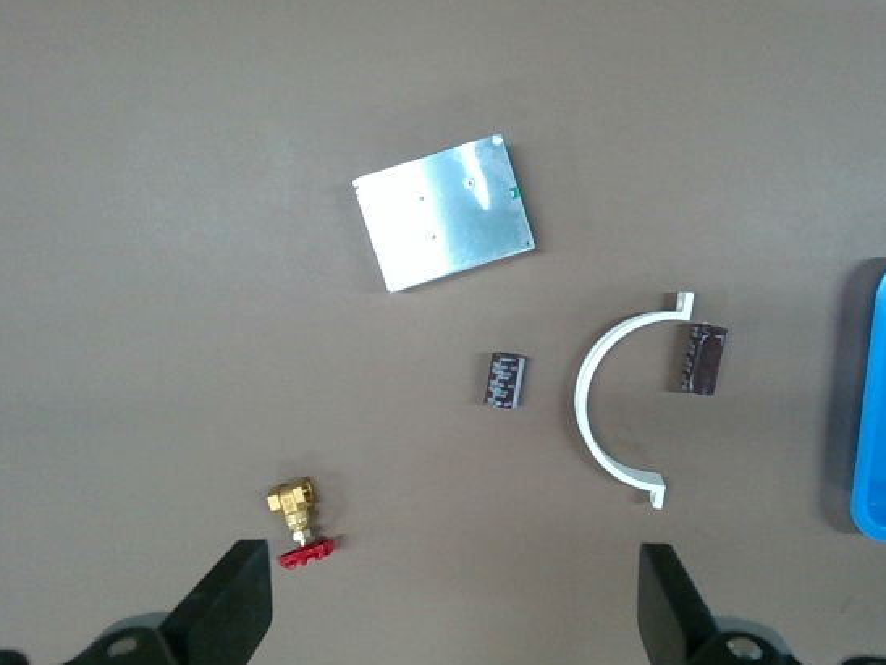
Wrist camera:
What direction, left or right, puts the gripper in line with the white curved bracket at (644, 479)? right
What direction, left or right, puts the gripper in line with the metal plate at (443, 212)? left
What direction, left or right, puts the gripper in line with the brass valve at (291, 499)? left
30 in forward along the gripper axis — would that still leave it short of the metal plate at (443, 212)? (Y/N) N.
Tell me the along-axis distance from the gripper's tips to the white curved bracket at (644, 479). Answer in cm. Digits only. 40.1
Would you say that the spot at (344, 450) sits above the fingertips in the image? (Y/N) Y.
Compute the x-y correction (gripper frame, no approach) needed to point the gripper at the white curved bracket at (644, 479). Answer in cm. 14.7 to the right and 10.1 down
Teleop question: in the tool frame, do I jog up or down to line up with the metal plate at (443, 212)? up
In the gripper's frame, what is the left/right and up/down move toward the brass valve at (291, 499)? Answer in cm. 17.5 to the left and 11.8 down
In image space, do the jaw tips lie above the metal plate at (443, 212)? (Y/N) N.
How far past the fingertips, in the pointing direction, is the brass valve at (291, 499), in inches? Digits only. 15.6
